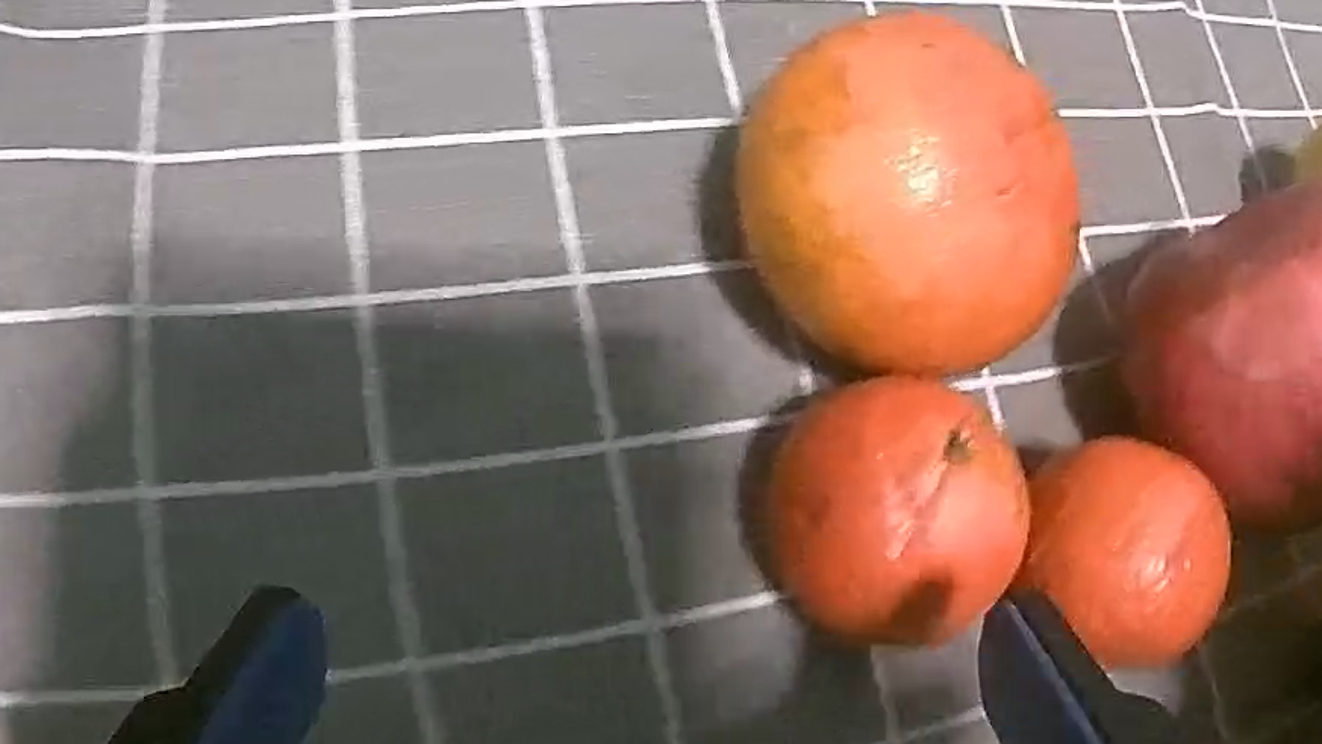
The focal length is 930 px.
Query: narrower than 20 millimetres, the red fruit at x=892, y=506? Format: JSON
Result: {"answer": false}
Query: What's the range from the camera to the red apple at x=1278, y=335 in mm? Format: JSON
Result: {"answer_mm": 140}
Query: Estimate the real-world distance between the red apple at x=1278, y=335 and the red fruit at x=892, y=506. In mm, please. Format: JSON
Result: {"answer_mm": 81}
